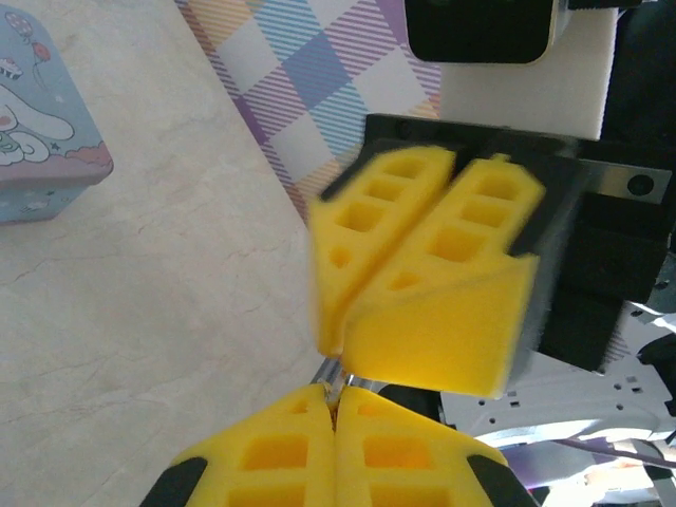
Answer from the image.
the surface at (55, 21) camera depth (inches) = 16.1
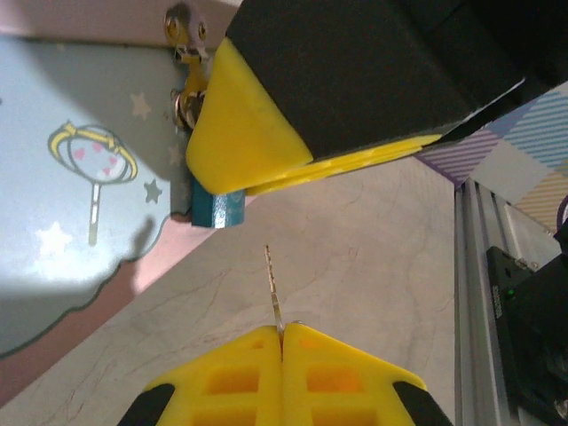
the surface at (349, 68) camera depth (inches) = 2.9
